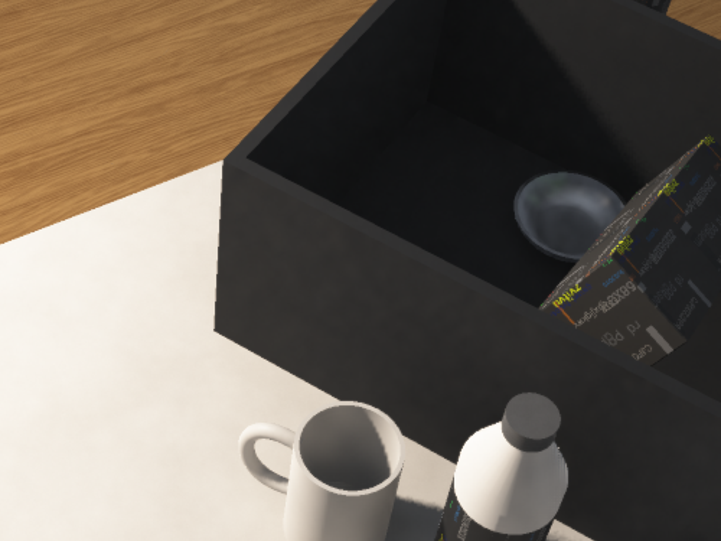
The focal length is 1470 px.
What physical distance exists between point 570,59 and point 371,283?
291mm

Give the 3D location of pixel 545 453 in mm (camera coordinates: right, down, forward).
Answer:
(101, 99, 795)

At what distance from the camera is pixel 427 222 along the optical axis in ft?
3.621

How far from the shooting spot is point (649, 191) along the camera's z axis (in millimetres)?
1006

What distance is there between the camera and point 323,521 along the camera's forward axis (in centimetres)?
86.8

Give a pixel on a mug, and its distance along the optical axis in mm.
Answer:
[338, 460], 929 mm

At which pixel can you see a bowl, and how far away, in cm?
(565, 212), 112.1 cm

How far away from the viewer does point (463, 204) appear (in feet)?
3.675

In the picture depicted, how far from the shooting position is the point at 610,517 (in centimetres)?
92.0

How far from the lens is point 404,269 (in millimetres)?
868

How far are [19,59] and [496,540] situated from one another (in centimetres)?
173.0

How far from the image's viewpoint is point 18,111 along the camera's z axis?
90.18 inches

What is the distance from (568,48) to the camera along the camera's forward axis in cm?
107.8

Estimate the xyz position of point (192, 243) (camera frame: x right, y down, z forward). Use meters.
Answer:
(-0.122, -0.020, 1.070)

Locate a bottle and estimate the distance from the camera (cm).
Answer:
(499, 511), 80.4 cm
